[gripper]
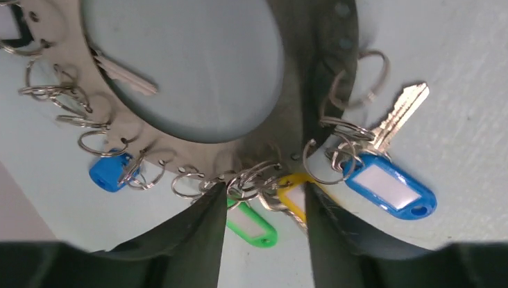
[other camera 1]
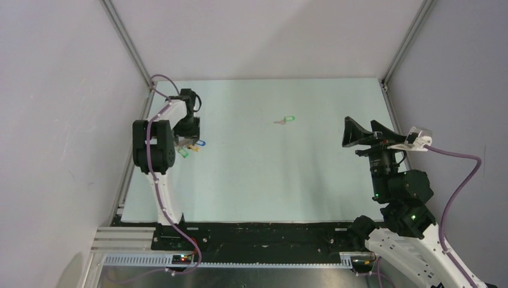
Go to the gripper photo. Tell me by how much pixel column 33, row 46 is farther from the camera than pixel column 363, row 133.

2.4cm

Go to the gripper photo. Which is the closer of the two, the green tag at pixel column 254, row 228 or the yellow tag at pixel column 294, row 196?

the yellow tag

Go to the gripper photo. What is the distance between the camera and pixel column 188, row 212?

10.4cm

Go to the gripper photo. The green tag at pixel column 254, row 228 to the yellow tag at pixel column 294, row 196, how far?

4.6cm

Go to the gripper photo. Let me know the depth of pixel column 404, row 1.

9.1cm

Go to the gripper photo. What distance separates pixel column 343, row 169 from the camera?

13.4cm

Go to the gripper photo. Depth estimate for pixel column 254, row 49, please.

11.5cm

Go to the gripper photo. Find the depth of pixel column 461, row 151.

11.6cm

